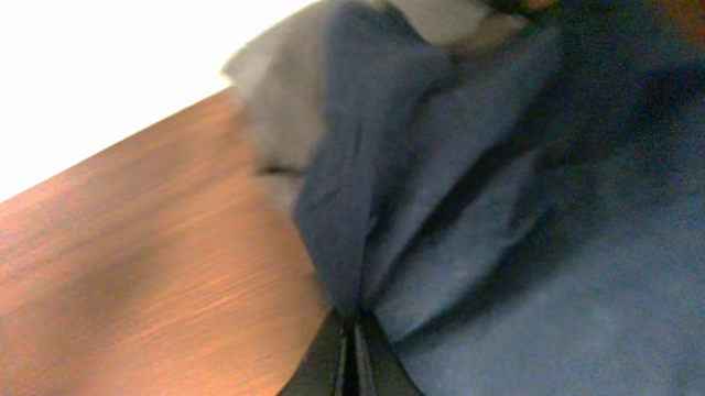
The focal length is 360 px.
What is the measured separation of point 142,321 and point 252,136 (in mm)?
234

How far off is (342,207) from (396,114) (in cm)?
9.4

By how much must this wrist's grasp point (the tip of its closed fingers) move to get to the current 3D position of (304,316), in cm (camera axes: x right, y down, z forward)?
(-4.3, 8.2, 25.2)

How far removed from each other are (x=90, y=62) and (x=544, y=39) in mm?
423

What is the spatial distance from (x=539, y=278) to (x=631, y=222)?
0.256 ft

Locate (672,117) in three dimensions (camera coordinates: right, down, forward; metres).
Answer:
(0.251, -0.062, 0.275)

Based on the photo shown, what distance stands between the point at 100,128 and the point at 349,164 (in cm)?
32.2

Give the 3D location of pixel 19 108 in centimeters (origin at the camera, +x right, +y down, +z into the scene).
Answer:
(-33.8, -9.0, 36.2)

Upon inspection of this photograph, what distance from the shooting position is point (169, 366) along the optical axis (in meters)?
0.363

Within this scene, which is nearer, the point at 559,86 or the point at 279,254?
the point at 559,86

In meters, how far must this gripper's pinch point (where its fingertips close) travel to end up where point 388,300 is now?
0.204

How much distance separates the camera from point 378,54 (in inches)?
12.92

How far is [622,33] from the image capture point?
29.2 cm

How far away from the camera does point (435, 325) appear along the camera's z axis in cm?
28.0

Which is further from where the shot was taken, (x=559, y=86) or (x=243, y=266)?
(x=243, y=266)

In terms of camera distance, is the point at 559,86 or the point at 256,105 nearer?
the point at 559,86

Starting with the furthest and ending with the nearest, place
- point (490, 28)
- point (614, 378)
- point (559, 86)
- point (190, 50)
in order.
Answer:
point (190, 50) → point (490, 28) → point (559, 86) → point (614, 378)

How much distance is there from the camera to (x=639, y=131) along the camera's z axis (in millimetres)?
281

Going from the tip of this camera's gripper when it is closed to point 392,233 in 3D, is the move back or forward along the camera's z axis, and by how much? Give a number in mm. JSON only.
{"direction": "forward", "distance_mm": 204}

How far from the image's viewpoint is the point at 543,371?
260 millimetres

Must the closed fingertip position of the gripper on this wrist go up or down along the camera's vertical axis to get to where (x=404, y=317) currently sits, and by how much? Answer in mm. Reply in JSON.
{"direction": "down", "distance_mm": 62}

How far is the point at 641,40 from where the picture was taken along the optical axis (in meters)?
0.287

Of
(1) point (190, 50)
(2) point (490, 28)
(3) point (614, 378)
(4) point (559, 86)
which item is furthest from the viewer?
(1) point (190, 50)

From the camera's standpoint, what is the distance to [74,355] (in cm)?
38.9

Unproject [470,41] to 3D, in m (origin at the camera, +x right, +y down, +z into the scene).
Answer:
(0.117, -0.150, 0.343)

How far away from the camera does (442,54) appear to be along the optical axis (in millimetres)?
330

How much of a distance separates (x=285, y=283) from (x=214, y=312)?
0.083 meters
